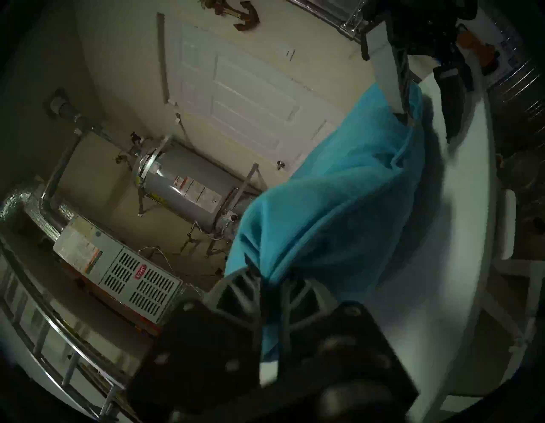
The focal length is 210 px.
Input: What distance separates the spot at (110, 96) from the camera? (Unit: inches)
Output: 76.6 in
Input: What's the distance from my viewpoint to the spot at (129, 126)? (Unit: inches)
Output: 90.9 in
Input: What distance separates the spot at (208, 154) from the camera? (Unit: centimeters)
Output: 210.9 cm
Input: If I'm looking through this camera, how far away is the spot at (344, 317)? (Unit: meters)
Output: 0.072 m
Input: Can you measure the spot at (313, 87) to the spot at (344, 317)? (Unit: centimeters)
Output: 126.9 cm
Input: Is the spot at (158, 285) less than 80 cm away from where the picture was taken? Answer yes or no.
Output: no
